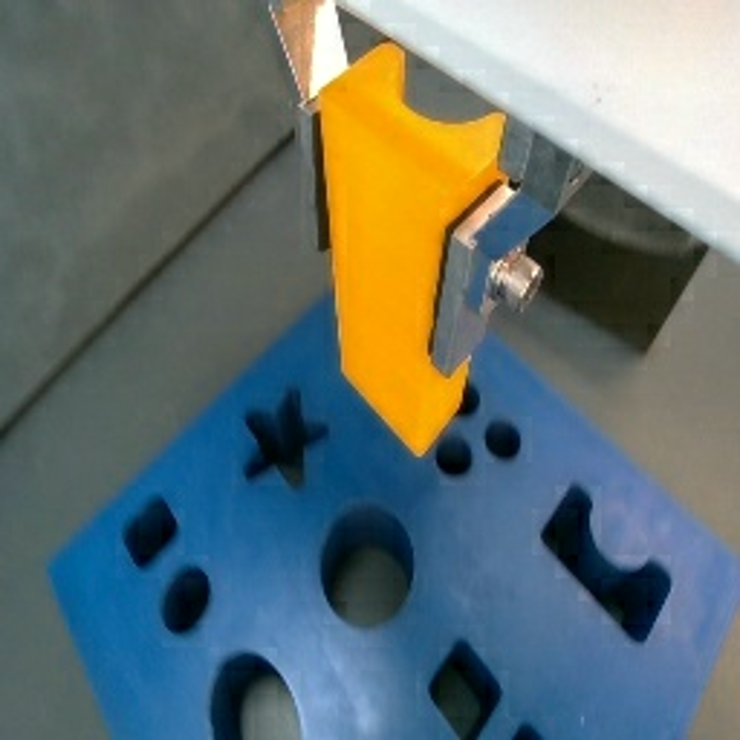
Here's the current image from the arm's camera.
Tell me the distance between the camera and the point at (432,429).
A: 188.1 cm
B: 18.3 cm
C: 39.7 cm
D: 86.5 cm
B
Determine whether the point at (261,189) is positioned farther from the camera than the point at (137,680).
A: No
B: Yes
B
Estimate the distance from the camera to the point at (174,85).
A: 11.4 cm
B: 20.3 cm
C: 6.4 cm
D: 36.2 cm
D
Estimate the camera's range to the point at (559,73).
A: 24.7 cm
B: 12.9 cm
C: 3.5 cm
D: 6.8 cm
D
